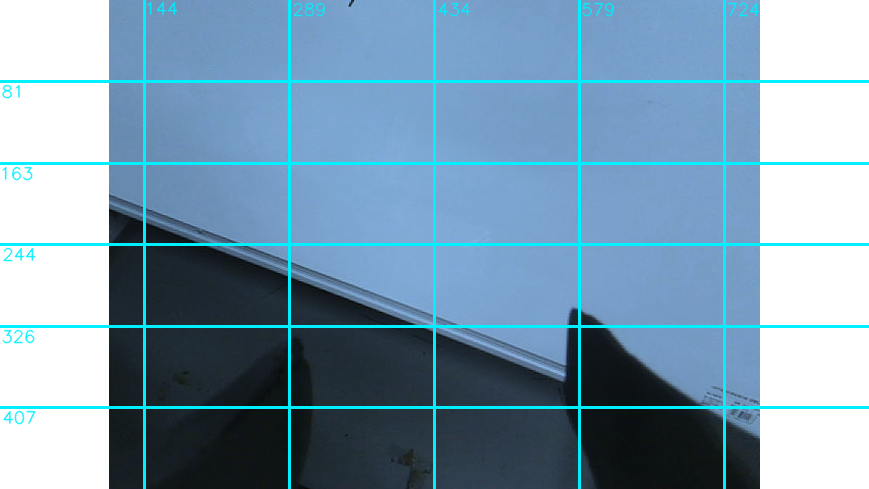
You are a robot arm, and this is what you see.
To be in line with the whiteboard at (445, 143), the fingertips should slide 0.6 cm right.
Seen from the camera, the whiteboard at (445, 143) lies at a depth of 40.3 cm.
